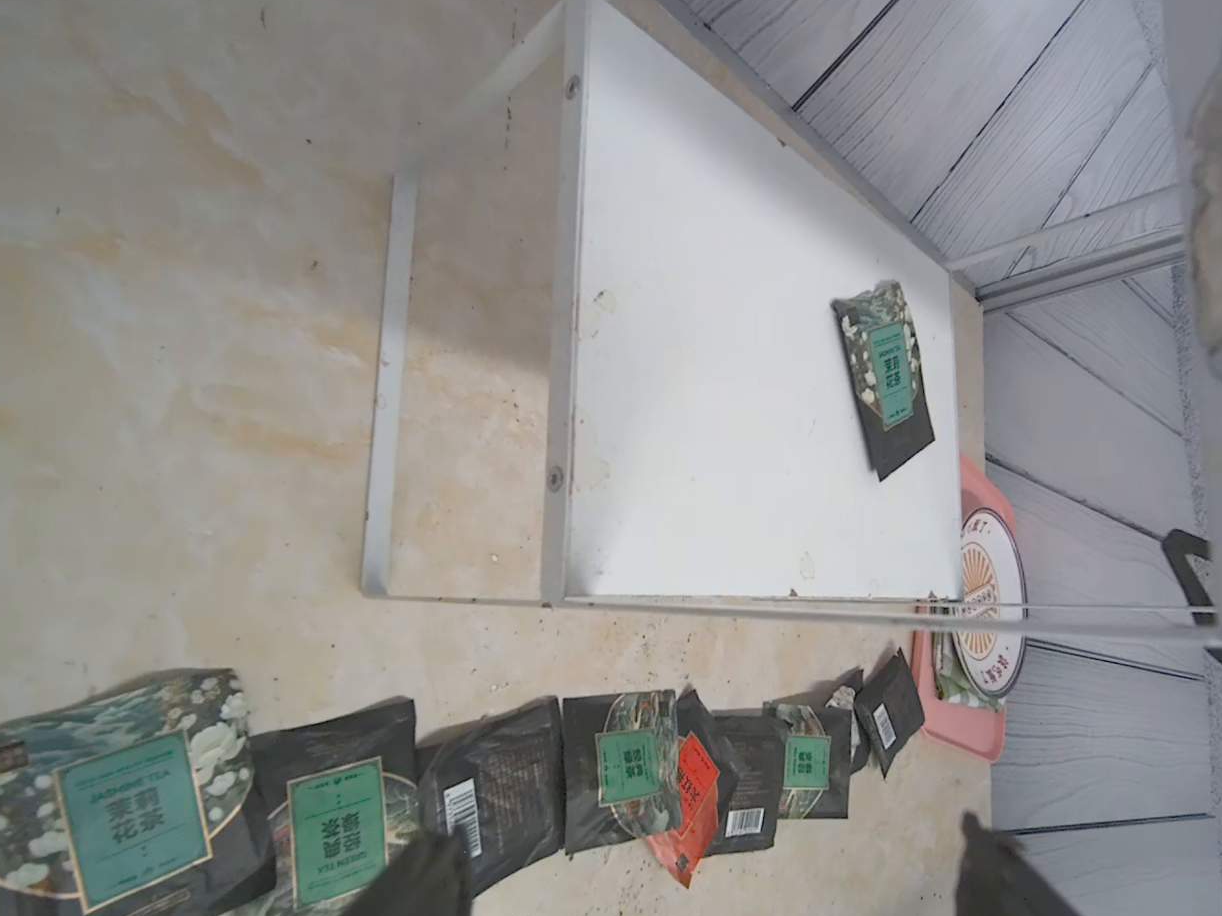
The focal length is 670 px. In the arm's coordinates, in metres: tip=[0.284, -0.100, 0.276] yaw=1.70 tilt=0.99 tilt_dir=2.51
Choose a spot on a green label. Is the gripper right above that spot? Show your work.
Green label: at (887, 372)
Spot straight below the gripper: (228, 690)
Offset right in the picture ≈ 0.239 m
Offset up in the picture ≈ 0.141 m
Picture right, in the arm's axes = (cos(yaw), sin(yaw)) = (cos(1.70), sin(1.70)) = (-0.129, 0.992)
Picture up, in the arm's axes = (-sin(yaw), cos(yaw)) = (-0.992, -0.129)
Move = offset right · picture right + offset up · picture up = 0.239 · (-0.129, 0.992) + 0.141 · (-0.992, -0.129) = (-0.171, 0.219) m
Goal = tip + move = (0.284, -0.100) + (-0.171, 0.219) = (0.113, 0.119) m
Length of the move = √((-0.171)² + 0.219²) = 0.278 m
Lined up (within 0.02 m)? 0.278 ≥ 0.02, so no
